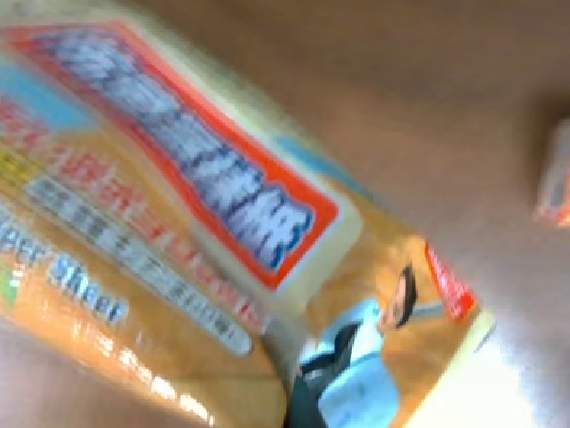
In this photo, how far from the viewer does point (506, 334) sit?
0.909 ft

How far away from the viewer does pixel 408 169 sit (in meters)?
0.255

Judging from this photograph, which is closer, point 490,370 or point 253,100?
point 253,100

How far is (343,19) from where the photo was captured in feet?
0.782

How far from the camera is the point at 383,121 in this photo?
0.817 ft

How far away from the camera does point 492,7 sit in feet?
0.797

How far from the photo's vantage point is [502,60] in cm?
24.8

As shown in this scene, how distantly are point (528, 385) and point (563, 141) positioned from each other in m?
0.148

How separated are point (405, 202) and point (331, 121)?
6.0 centimetres

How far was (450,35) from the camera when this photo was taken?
244 mm

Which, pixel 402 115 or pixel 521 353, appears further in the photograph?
pixel 521 353

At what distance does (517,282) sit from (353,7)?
0.177 meters

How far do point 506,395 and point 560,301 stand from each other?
66 mm

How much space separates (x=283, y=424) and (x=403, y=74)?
213mm

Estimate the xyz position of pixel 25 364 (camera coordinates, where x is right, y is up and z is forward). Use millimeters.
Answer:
(-146, -85, 258)

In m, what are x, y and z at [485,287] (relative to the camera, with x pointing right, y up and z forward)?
(0.115, -0.043, 0.271)

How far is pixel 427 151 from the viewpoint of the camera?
254 millimetres

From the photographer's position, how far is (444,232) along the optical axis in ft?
0.862

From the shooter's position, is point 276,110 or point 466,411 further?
point 466,411

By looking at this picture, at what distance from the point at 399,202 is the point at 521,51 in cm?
9.9

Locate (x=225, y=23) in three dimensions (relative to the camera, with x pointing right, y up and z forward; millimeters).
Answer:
(-29, 93, 234)
